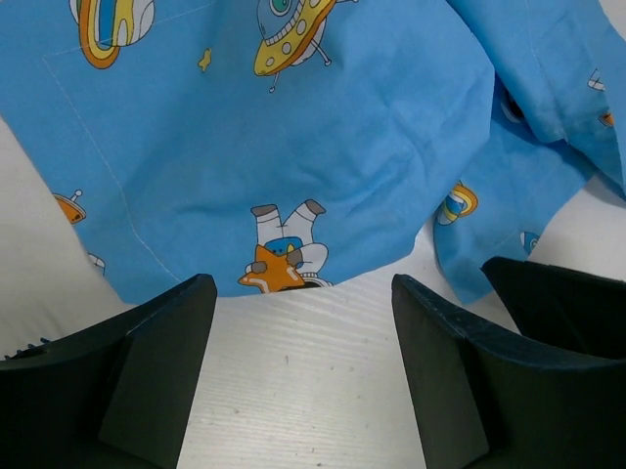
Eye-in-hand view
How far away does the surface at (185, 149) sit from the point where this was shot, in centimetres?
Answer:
Approximately 19.1 centimetres.
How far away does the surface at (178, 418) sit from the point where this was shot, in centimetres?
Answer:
Approximately 11.3 centimetres.
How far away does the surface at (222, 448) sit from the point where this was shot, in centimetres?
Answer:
Approximately 21.7 centimetres.
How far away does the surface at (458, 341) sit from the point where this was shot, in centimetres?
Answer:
Approximately 8.3 centimetres.
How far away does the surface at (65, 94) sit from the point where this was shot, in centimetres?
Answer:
Approximately 18.3 centimetres.
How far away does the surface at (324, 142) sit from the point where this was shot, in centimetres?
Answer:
Approximately 17.0 centimetres.
